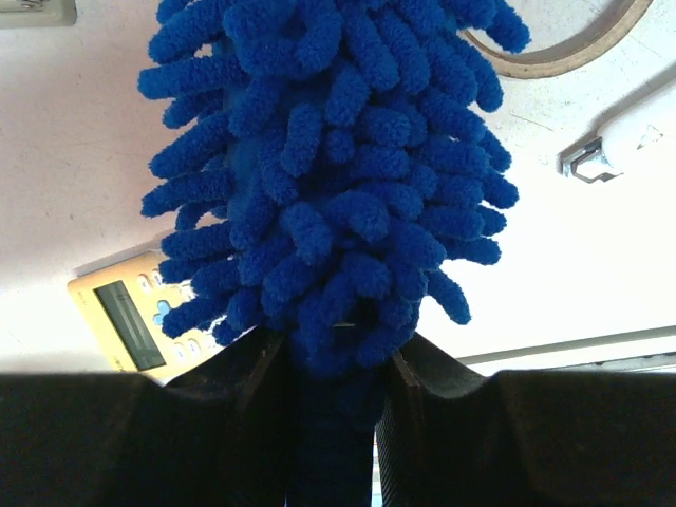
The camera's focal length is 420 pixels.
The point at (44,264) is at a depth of 0.265m.
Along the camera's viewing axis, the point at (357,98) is 0.099m out.
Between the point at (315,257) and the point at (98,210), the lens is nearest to the point at (315,257).
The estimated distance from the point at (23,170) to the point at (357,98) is 0.243m.
